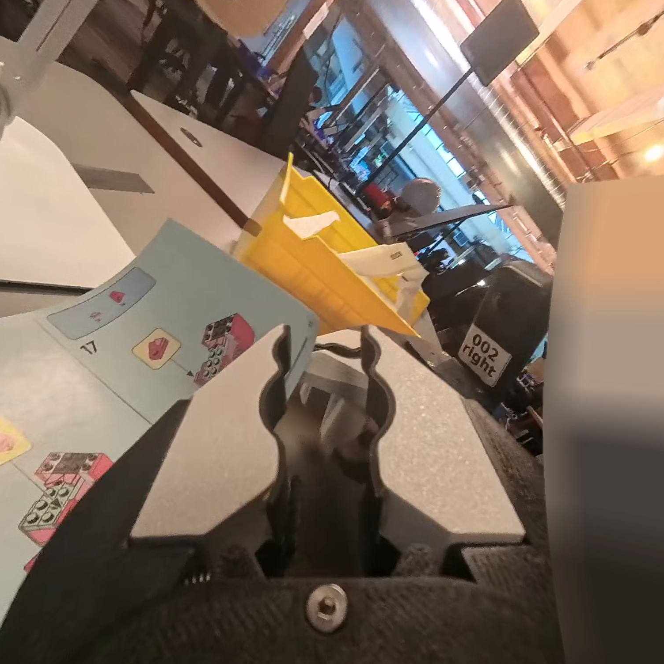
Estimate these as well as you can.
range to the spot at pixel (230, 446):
0.078 m
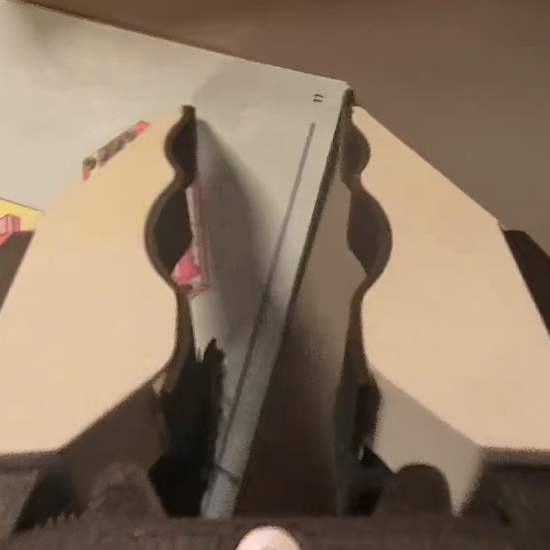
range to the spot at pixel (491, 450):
0.068 m
